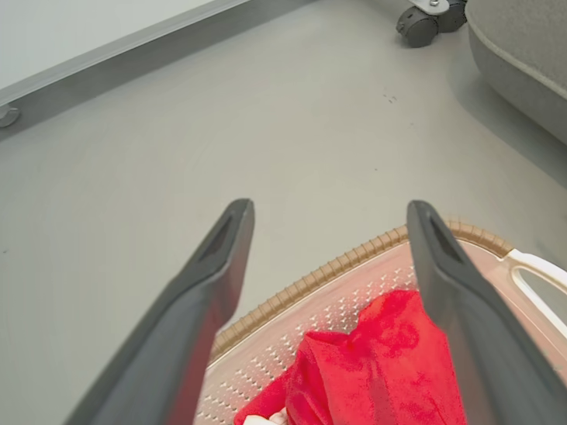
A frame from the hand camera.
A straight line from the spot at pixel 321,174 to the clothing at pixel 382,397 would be 0.268 metres long.
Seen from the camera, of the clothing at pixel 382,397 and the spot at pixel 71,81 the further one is the spot at pixel 71,81.
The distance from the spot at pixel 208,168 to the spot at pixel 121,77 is 0.232 metres.
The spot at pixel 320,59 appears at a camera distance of 0.561 metres.
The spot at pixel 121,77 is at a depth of 0.580 metres.
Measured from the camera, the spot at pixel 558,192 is 0.421 metres away.
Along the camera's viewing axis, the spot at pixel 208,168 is 0.482 metres out.
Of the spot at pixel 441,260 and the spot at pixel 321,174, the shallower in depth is the spot at pixel 441,260.
